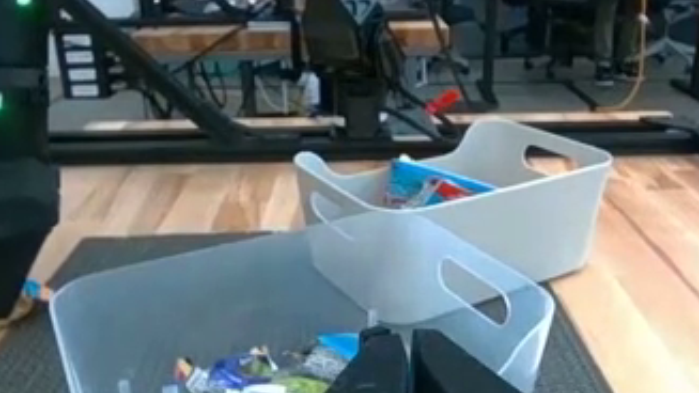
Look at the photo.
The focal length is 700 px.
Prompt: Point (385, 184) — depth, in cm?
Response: roughly 53.1 cm

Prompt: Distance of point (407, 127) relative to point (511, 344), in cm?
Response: roughly 50.4 cm

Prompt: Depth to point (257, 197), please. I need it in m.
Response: roughly 0.663 m

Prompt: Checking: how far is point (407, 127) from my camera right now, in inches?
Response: roughly 31.6 in

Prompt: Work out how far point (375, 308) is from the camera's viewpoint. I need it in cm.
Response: roughly 40.5 cm

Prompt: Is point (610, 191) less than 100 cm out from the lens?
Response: yep

